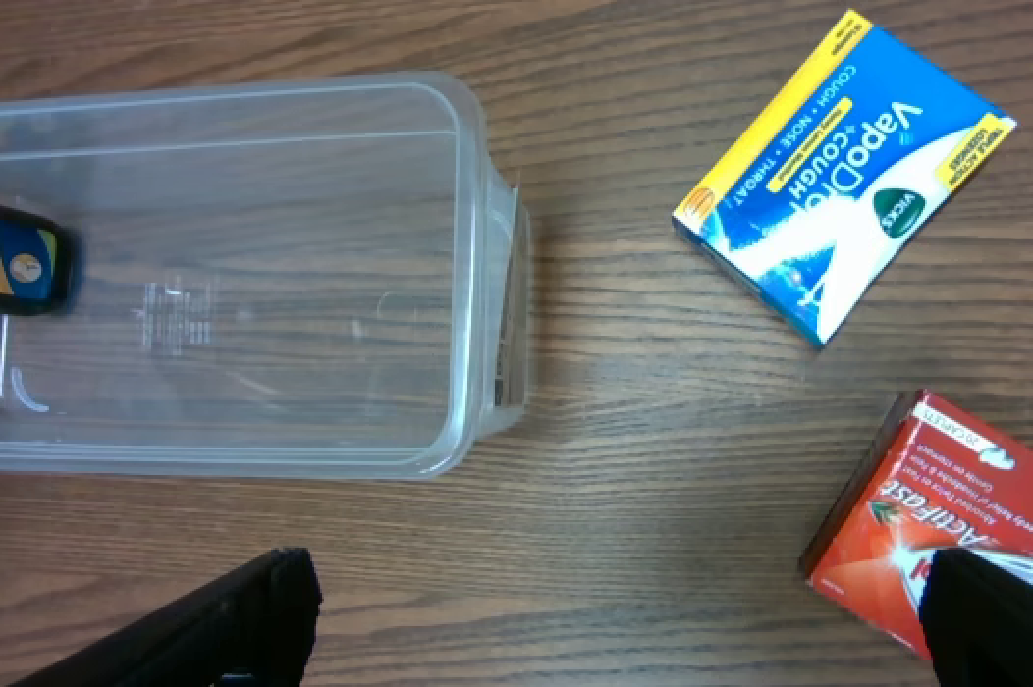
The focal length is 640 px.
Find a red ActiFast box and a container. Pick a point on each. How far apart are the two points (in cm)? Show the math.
Red ActiFast box: at (951, 487), depth ~ 23.2 cm
Container: at (287, 340), depth ~ 31.8 cm
Offset in the image plane ~ 29.2 cm
Depth offset = 31.8 - 23.2 = 8.6 cm
Total distance = sqrt(offset in the image plane**2 + depth offset**2) = sqrt(29.2**2 + 8.6**2) = 30.4 cm
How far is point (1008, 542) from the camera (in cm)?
22.7
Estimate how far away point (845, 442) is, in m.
0.272
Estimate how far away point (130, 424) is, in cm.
32.9
